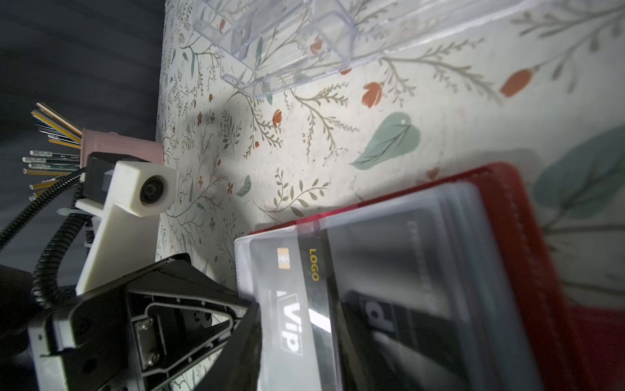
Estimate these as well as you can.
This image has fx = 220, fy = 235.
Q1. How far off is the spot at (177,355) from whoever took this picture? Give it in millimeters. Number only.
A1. 133

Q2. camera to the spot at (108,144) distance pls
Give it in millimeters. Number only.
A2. 372

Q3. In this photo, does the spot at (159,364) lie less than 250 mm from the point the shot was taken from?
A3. Yes

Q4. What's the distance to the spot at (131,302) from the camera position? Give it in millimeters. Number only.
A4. 123

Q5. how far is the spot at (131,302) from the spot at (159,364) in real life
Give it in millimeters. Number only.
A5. 39

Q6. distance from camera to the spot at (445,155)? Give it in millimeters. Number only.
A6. 86

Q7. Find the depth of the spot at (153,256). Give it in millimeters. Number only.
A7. 156

